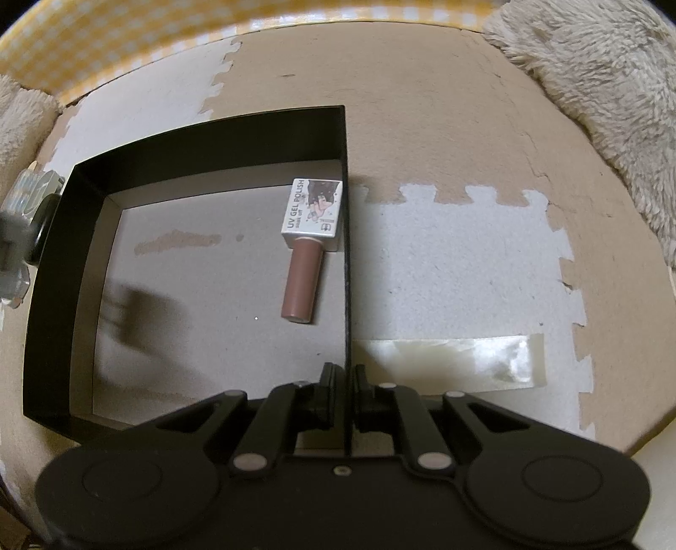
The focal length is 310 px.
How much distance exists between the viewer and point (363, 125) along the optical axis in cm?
22.1

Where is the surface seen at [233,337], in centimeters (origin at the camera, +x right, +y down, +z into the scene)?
(-6.7, 2.6, 17.6)

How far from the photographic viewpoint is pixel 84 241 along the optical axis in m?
0.168

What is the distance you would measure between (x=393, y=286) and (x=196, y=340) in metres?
0.124

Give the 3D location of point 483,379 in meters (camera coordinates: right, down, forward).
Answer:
(0.077, 0.048, 0.159)

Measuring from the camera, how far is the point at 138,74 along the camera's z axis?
0.946 ft

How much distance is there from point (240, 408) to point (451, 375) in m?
0.122

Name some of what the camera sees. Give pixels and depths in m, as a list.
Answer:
- tape strip (456, 356): 0.165 m
- gel polish bottle (311, 246): 0.170 m

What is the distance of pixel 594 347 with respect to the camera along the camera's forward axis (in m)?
0.163

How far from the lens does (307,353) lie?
172 millimetres

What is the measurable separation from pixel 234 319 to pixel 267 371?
0.123 ft

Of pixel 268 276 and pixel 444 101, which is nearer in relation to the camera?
pixel 268 276

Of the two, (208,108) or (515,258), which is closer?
(515,258)

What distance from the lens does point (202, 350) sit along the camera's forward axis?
0.175 metres

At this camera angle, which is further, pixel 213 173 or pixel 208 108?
pixel 208 108

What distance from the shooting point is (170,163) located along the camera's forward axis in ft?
0.555

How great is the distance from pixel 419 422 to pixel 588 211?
0.778ft

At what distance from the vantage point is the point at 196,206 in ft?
0.668
